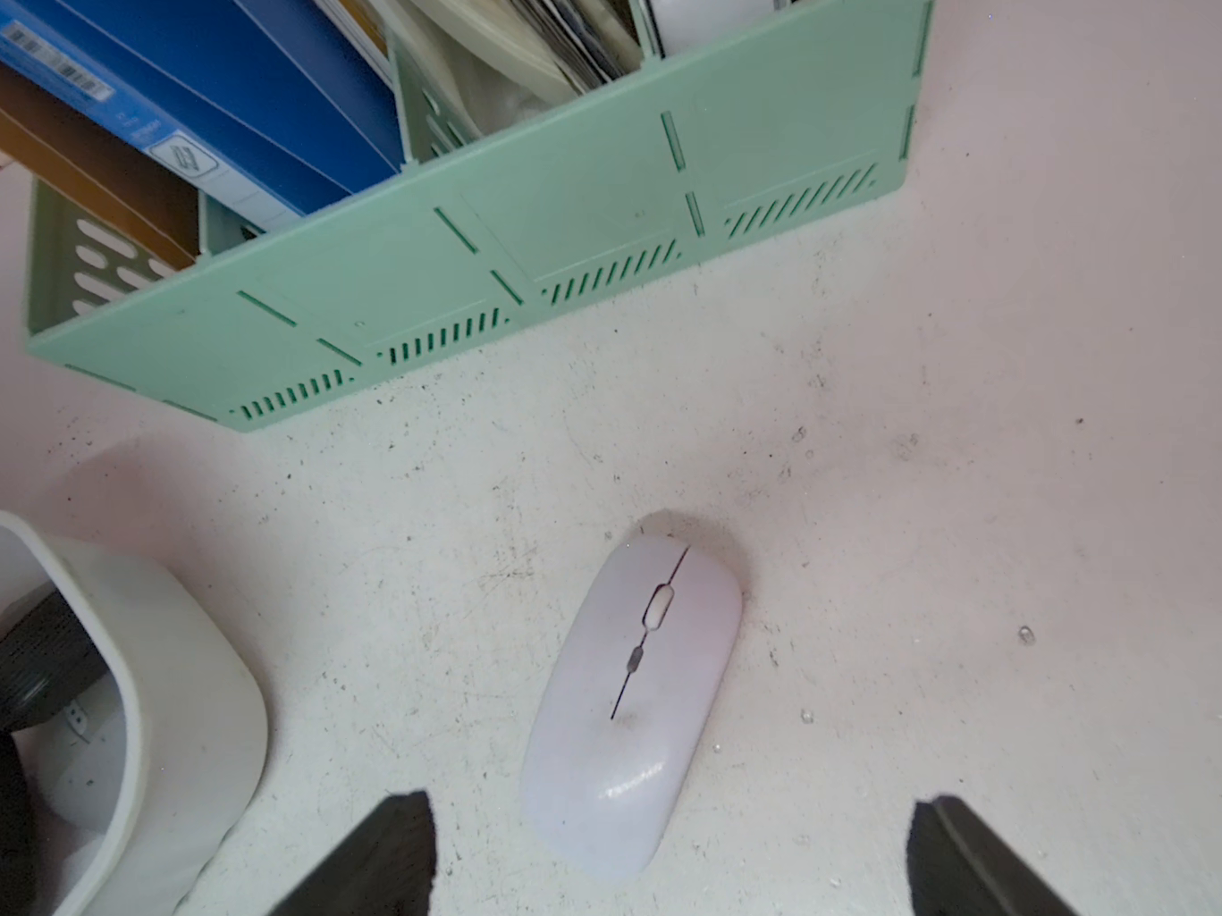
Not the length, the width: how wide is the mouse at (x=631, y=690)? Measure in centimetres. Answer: About 5.7 cm.
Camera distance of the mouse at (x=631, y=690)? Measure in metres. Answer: About 0.205 m.
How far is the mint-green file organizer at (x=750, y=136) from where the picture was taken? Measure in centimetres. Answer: About 20.4 cm.
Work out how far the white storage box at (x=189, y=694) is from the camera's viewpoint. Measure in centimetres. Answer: About 22.5 cm.
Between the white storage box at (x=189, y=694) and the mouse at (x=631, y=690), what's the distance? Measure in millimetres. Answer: About 168 mm.
